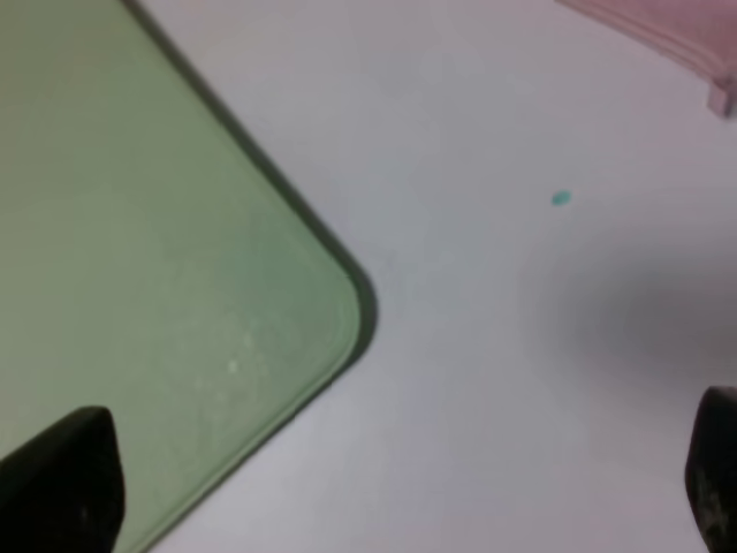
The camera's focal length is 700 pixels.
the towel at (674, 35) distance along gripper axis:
0.225 m
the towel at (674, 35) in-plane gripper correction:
0.130 m to the right, 0.054 m up
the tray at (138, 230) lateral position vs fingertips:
0.125 m to the left
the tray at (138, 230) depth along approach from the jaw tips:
0.245 m
